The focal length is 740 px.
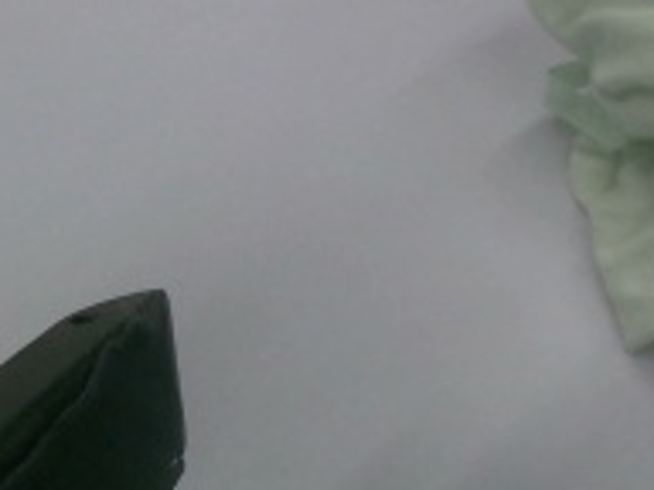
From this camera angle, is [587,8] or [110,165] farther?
[110,165]

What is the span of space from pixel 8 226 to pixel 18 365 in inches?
4.74

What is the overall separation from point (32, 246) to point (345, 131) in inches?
3.12

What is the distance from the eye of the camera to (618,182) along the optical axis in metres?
0.158

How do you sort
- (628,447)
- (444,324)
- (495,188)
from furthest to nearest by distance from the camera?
(495,188), (444,324), (628,447)

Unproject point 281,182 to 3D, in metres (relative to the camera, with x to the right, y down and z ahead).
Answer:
(-0.011, -0.015, 0.187)

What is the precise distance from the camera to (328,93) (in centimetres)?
20.6

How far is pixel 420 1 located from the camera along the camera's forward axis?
9.03 inches

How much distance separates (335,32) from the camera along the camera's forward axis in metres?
0.224

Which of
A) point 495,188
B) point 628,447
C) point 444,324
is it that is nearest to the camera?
point 628,447

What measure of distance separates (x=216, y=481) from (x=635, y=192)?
0.104 m

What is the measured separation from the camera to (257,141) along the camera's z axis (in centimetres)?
19.7

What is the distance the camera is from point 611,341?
145mm

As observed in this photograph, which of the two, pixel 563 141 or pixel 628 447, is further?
pixel 563 141

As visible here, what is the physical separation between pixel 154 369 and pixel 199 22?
171 mm

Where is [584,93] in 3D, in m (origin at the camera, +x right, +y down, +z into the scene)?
(0.061, -0.036, 0.168)

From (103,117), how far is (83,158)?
0.052 ft

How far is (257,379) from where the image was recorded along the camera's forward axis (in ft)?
0.496

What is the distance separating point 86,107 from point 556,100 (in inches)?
4.96

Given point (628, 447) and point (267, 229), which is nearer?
point (628, 447)

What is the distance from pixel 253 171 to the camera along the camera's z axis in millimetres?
190

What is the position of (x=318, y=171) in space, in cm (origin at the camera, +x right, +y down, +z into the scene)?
(-0.1, -1.8, 18.7)

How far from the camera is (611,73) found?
13.6 centimetres
